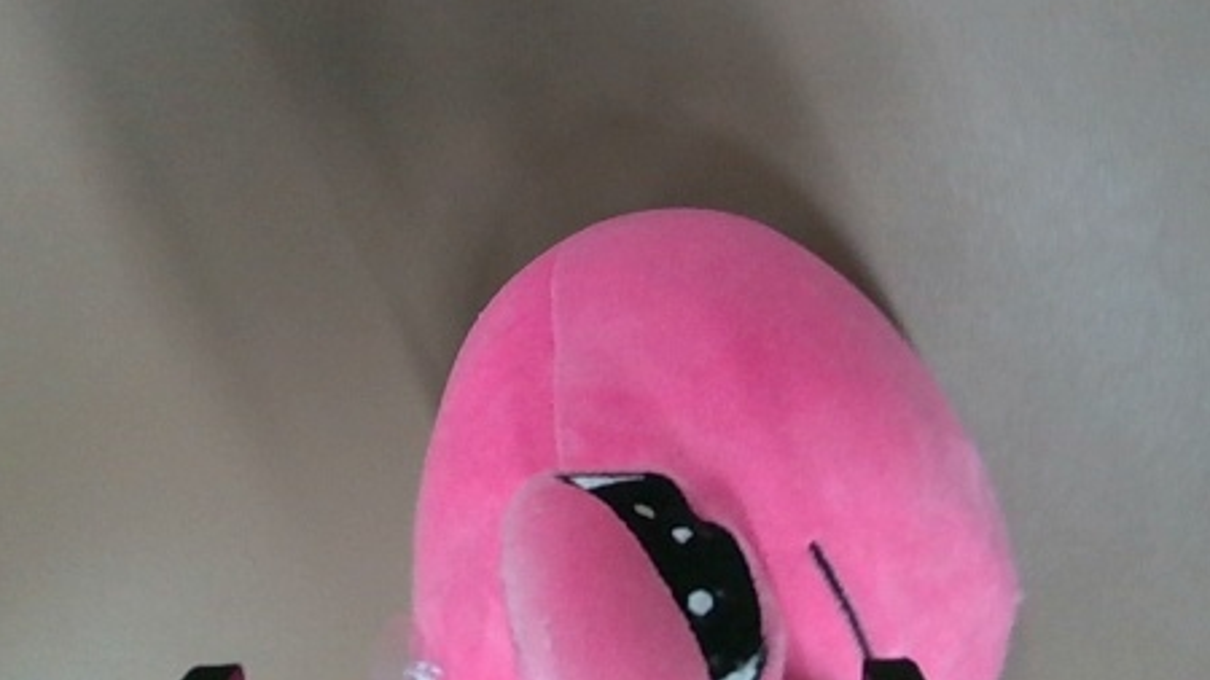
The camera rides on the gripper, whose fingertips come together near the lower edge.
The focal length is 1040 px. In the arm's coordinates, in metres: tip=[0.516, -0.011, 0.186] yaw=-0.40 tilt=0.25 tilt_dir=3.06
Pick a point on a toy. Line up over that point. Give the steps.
Toy: at (705, 490)
Spot straight below the gripper: (558, 675)
Gap right in the picture ≈ 0.015 m
Gap up in the picture ≈ 0.011 m
Picture right, in the arm's axes = (cos(yaw), sin(yaw)) = (cos(-0.40), sin(-0.40)) = (0.921, -0.389)
Picture up, in the arm's axes = (-sin(yaw), cos(yaw)) = (0.389, 0.921)
Move = gap right * picture right + gap up * picture up = 0.015 * (0.921, -0.389) + 0.011 * (0.389, 0.921) = (0.018, 0.004) m
New position = tip + move = (0.516, -0.011) + (0.018, 0.004) = (0.534, -0.007) m
Distance to move = sqrt(0.018^2 + 0.004^2) = 0.018 m
Lined up before the move (within 0.02 m)? 0.018 < 0.02, so yes
